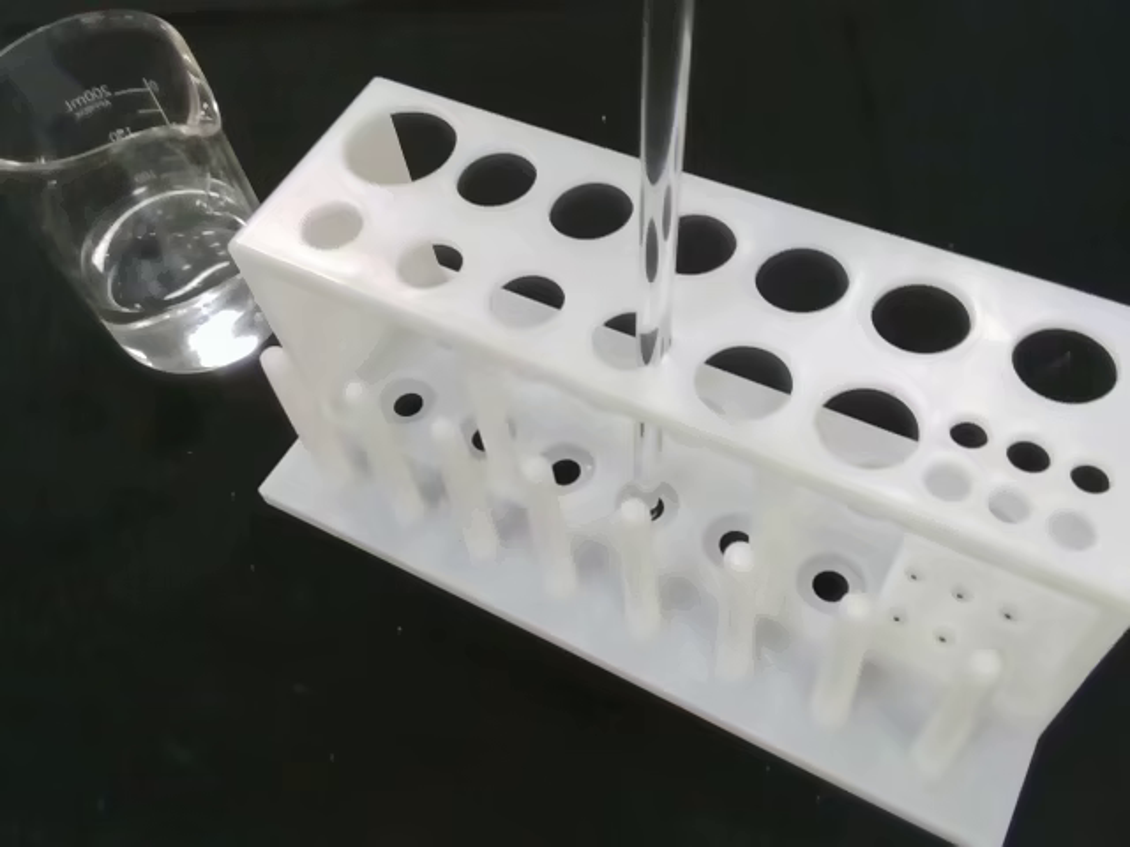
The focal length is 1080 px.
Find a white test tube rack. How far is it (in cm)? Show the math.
Pixel: (876, 577)
Endpoints: (573, 650), (793, 207)
Size in the image = √((793 - 573)² + (650 - 207)²) = 495 px
Actual size ≈ 13.3 cm
Distance = focal length × actual size / size in the image = 1080 × 13.3 / 495 = 29.0 cm
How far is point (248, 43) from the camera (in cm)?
46.6
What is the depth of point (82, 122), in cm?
34.7
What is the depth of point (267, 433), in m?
0.355
